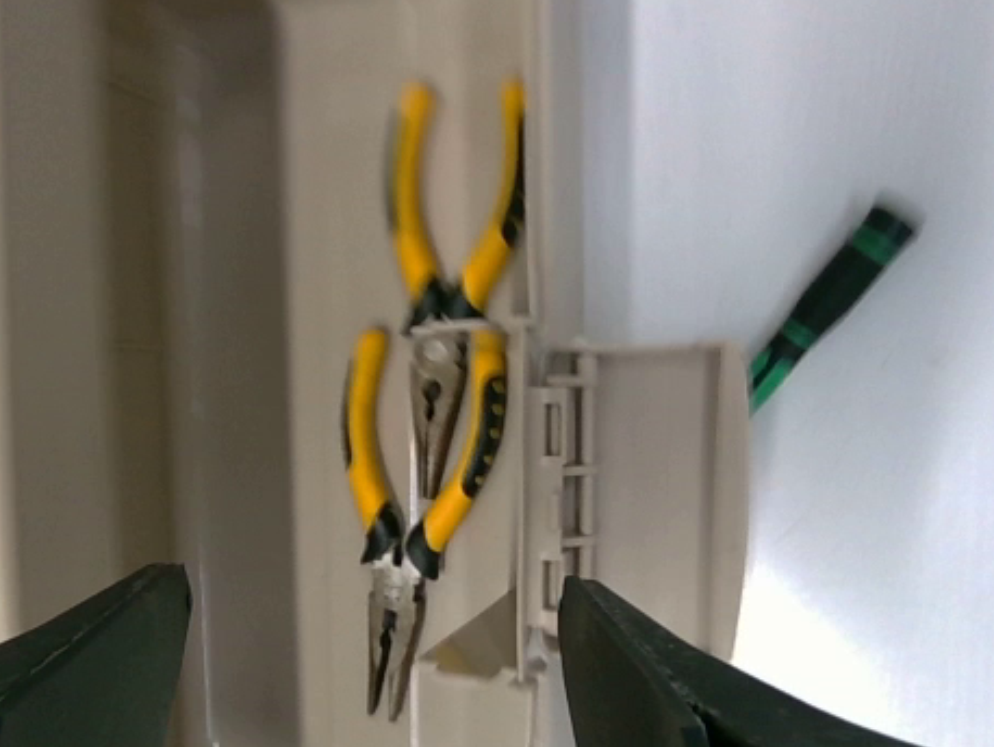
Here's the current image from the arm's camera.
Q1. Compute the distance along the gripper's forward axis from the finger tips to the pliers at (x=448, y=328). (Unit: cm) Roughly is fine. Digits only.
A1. 18

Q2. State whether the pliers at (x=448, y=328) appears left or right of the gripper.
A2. right

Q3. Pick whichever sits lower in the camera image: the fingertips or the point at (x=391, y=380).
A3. The fingertips

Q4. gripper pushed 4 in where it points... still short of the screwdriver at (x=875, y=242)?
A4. Yep

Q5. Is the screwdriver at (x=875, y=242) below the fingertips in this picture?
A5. Nope

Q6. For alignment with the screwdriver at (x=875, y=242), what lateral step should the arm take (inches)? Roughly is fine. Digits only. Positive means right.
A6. 6

